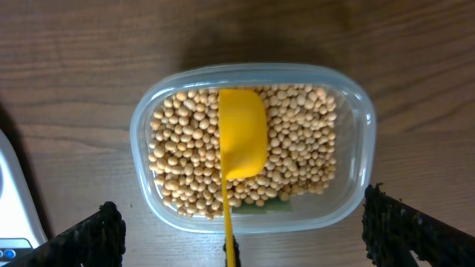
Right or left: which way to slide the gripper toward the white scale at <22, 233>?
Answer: Left.
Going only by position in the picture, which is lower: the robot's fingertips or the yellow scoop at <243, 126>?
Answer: The robot's fingertips.
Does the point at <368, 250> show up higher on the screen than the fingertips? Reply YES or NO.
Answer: NO.
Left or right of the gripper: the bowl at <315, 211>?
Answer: Right.
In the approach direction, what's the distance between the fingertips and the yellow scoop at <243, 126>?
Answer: 0.068 meters.
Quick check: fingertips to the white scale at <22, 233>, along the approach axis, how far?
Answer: 0.110 meters.
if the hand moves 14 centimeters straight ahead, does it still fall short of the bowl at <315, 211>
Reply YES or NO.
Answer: NO.
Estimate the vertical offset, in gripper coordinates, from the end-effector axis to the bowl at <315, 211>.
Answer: Down by 0.059 meters.
